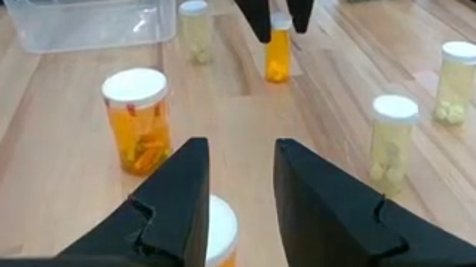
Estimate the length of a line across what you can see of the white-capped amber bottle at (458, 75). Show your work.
Physical size ≈ 6.5 cm
Endpoints: (451, 123), (464, 42)
Apparent size = √((464 − 451)² + (123 − 42)²) = 82 px
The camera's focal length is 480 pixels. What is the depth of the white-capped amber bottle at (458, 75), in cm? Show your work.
Depth = focal length × physical size ÷ apparent size = 480 × 6.5 ÷ 82 = 38.0 cm
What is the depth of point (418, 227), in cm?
6.6
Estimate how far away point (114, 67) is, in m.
0.506
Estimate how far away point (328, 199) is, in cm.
7.6
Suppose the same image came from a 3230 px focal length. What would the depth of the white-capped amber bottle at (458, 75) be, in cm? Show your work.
Depth = focal length × physical size ÷ apparent size = 3230 × 6.5 ÷ 82 = 256.0 cm
